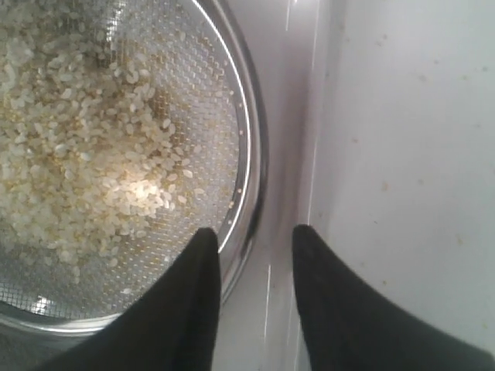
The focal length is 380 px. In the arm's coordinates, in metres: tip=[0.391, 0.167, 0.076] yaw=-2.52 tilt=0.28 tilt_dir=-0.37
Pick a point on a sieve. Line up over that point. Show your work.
Sieve: at (202, 71)
Where the gripper would land: (263, 221)
Offset right in the picture ≈ -0.030 m
Offset up in the picture ≈ 0.068 m
Picture right, in the arm's axes = (cos(yaw), sin(yaw)) = (cos(-2.52), sin(-2.52)) = (-0.813, -0.582)
Picture up, in the arm's axes = (-sin(yaw), cos(yaw)) = (0.582, -0.813)
Move = offset right × picture right + offset up × picture up = -0.030 × (-0.813, -0.582) + 0.068 × (0.582, -0.813) = (0.064, -0.038) m
Target = tip + move = (0.391, 0.167) + (0.064, -0.038) = (0.455, 0.129) m
Distance to move = √(0.064² + (-0.038)²) = 0.074 m
Already lined up (within 0.02 m)? 0.074 ≥ 0.02, so no
